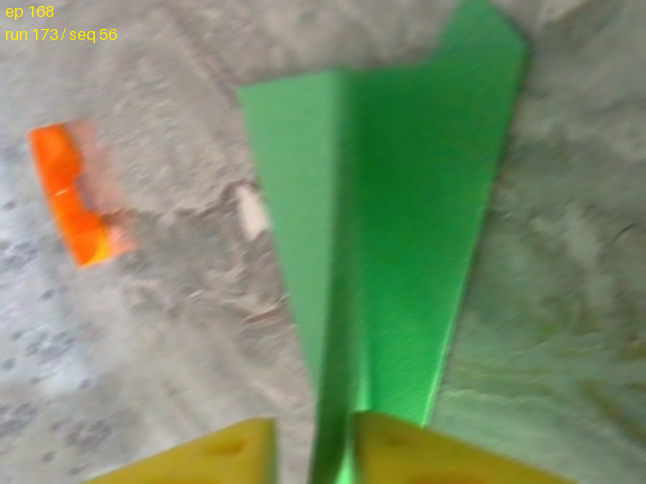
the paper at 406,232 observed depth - 11.3 centimetres
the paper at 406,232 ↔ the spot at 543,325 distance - 3.1 centimetres
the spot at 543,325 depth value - 9.8 centimetres
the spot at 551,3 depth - 7.7 centimetres
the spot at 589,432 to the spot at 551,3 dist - 7.2 centimetres
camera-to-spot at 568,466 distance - 10.5 centimetres
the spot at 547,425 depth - 10.6 centimetres
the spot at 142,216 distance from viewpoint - 26.5 centimetres
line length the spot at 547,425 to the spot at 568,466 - 0.8 centimetres
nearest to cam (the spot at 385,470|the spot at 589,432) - the spot at 385,470
